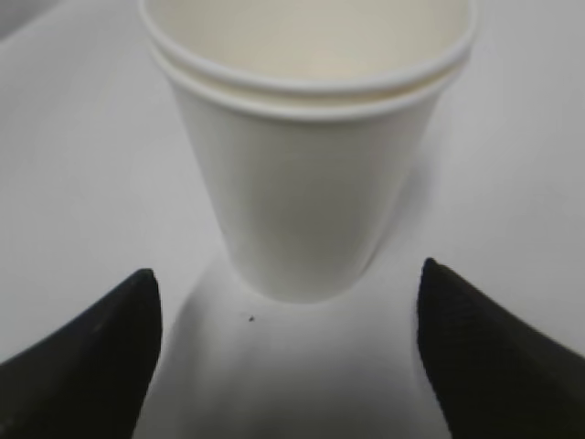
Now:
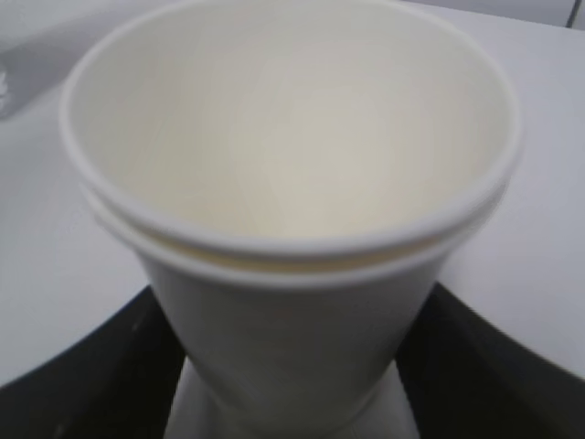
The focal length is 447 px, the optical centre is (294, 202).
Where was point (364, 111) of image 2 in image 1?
[307, 17]
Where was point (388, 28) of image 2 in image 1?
out of view
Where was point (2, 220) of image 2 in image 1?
[5, 137]
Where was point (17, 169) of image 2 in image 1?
[11, 96]
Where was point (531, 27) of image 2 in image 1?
out of view
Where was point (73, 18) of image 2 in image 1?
out of view
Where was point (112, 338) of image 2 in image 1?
on the gripper
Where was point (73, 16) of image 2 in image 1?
out of view
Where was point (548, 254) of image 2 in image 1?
[465, 145]
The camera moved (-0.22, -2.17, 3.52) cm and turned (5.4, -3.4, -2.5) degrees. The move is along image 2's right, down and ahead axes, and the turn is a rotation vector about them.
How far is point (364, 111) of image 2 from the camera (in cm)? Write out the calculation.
Match in image 1: (307, 17)
Lens distortion: small
Corrected for the turn = (307, 17) rotated by (-5.4, 3.4, 2.5) degrees = (340, 65)
Shift in y = 65 - 111 = -46 px
Pixels from centre = 65 - 202 = -137 px
Depth = (focal length * move down - pixels from centre * move ahead) / shift = (447 * (-2.17) - (-137) * 3.52) / (-46) = (-969.99 - (-482.24)) / (-46) = -487.75 / (-46) = 10.6 cm
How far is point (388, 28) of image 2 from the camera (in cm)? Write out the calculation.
Match in image 1: out of view, so can't triangulate
Depth ≈ 10.0 cm
